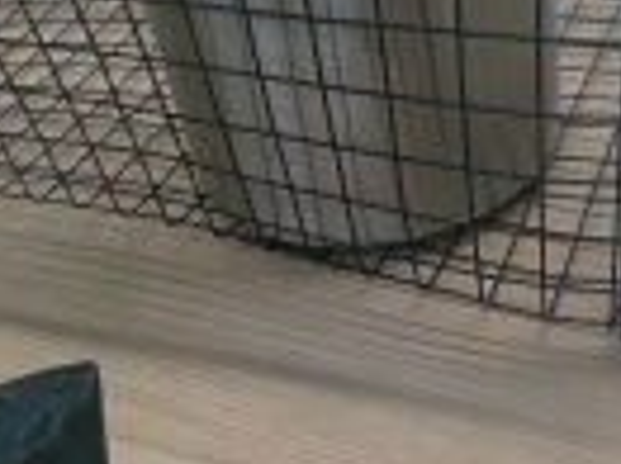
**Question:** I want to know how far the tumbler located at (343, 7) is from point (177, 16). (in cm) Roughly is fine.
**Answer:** ~3 centimeters

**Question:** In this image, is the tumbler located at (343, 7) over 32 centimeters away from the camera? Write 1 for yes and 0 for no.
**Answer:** 0

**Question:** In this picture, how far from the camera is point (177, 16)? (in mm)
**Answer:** ~202 millimeters

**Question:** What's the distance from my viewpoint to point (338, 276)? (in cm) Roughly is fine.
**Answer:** ~22 centimeters

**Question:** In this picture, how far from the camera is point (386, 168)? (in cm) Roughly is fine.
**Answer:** ~20 centimeters

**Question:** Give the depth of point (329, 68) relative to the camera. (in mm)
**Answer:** ~193 millimeters

